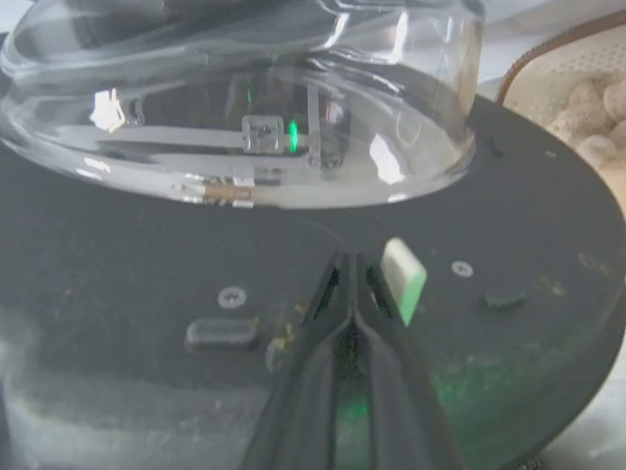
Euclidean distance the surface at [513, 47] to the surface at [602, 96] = 12 cm
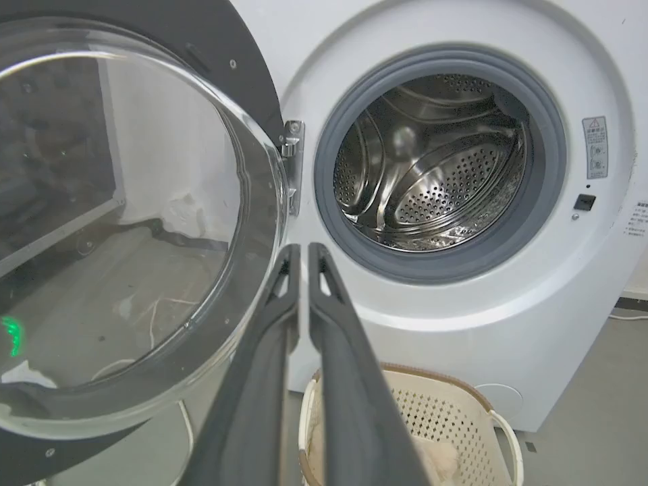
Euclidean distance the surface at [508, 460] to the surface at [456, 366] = 23 cm
